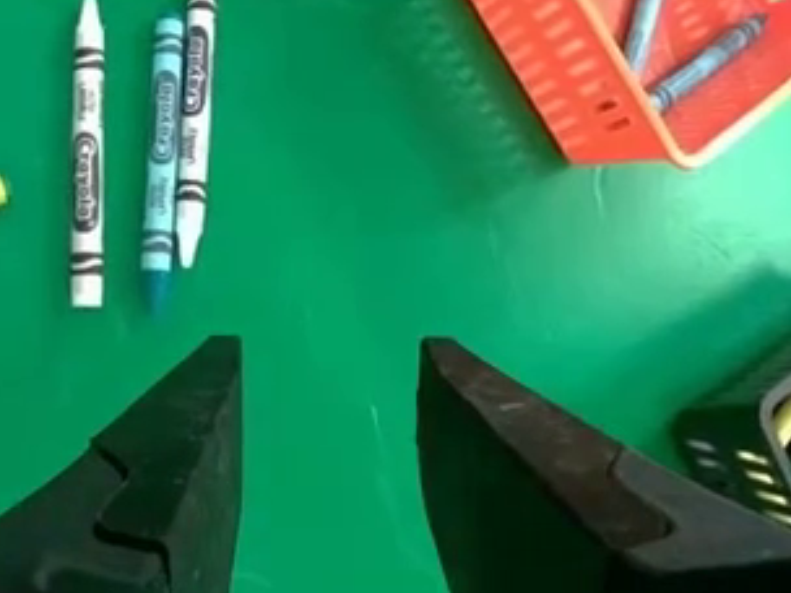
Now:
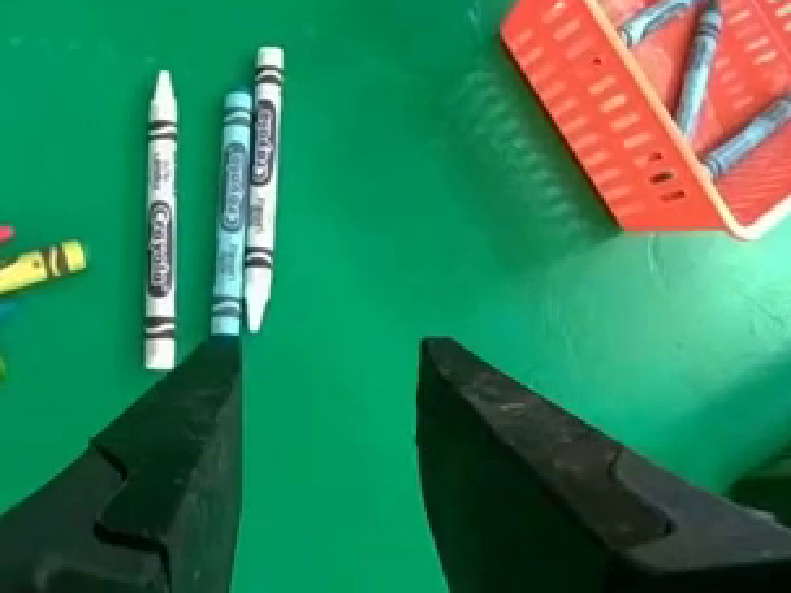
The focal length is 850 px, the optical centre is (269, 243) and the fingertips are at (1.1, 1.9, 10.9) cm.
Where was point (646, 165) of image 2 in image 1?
[591, 94]
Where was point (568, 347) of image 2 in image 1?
[512, 281]
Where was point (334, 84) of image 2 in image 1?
[270, 10]
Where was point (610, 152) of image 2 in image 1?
[555, 81]
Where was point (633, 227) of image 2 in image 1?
[580, 159]
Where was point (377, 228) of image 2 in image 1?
[317, 160]
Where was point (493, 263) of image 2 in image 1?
[437, 196]
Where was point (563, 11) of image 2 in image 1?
out of view
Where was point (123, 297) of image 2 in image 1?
[47, 233]
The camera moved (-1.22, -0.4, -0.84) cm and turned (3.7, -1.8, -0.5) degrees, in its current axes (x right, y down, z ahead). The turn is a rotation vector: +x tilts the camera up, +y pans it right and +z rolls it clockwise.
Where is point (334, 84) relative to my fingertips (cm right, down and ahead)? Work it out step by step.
Match in image 1: (270, 10)
Lens distortion: small
With the camera's turn undone = (270, 10) rotated by (-3.7, 1.8, 0.5) degrees = (298, 68)
Disparity in x = 298 - 334 = -36 px
Pixels from centre = 298 - 269 = 29 px
Depth = (focal length * move right - pixels from centre * move ahead) / disparity = (850 * (-1.22) - 29 * (-0.84)) / (-36) = (-1037 - (-24.36)) / (-36) = -1012.64 / (-36) = 28.1 cm
Right of the camera = (x - centre x) * depth / focal length = (334 - 269) * 28.1 / 850 = 2.1 cm
Down from the camera = (y - centre y) * depth / focal length = (84 - 243) * 28.1 / 850 = -5.3 cm
From the fingertips = (right, down, depth) - fingertips = (2.1, -5.3, 28.1) - (1.1, 1.9, 10.9) = (1.0, -7.2, 17.2) cm
Between the fingers? no
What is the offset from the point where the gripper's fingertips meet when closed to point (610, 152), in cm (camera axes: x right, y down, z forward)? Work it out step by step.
Match in image 1: (555, 81)
Lens distortion: small
With the camera's turn undone = (555, 81) rotated by (-3.7, 1.8, 0.5) degrees = (583, 138)
Disparity in x = 583 - 610 = -27 px
Pixels from centre = 583 - 269 = 314 px
Depth = (focal length * move right - pixels from centre * move ahead) / disparity = (850 * (-1.22) - 314 * (-0.84)) / (-27) = (-1037 - (-263.76)) / (-27) = -773.24 / (-27) = 28.6 cm
Right of the camera = (x - centre x) * depth / focal length = (610 - 269) * 28.6 / 850 = 11.5 cm
Down from the camera = (y - centre y) * depth / focal length = (152 - 243) * 28.6 / 850 = -3.1 cm
From the fingertips = (right, down, depth) - fingertips = (11.5, -3.1, 28.6) - (1.1, 1.9, 10.9) = (10.4, -5.0, 17.7) cm
Between the fingers? no
